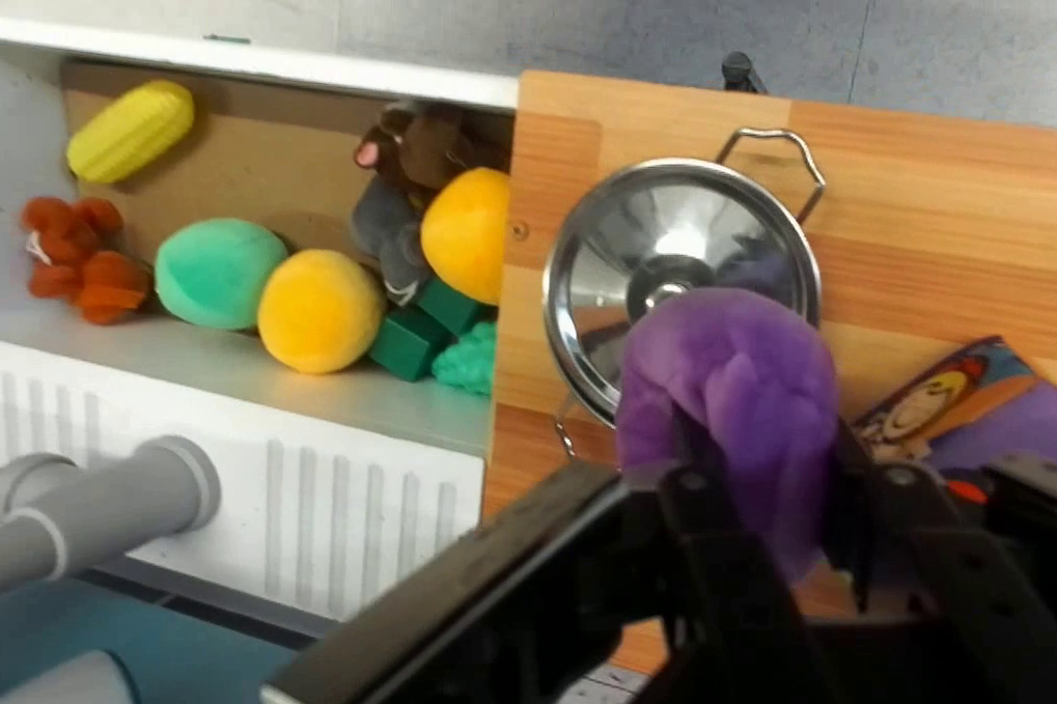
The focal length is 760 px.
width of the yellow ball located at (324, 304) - 6.7 centimetres.
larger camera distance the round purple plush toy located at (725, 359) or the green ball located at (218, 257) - The green ball.
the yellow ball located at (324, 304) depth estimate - 42.4 centimetres.
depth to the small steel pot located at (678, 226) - 27.5 centimetres.
